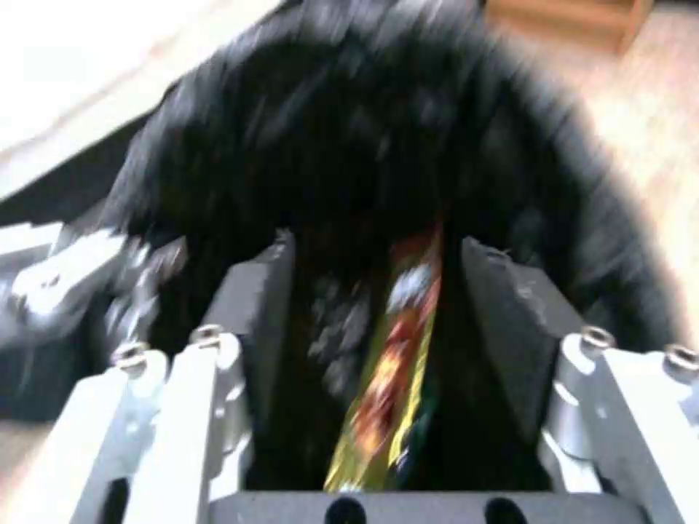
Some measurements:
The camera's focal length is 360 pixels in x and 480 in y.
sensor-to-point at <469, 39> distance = 6.9 inches
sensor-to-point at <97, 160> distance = 19.6 inches
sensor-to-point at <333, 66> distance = 7.5 inches
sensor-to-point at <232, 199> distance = 8.0 inches
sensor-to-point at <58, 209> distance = 19.1 inches
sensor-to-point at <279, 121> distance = 7.8 inches
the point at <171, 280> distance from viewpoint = 7.1 inches
